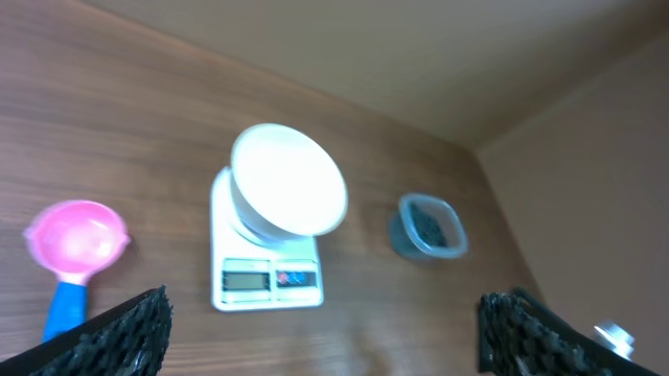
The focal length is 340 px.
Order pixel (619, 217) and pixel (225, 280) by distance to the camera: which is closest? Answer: pixel (225, 280)
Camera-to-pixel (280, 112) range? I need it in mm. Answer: 655
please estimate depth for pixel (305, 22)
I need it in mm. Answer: 621
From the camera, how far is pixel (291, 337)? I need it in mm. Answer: 442
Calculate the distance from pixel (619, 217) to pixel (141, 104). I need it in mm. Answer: 1017
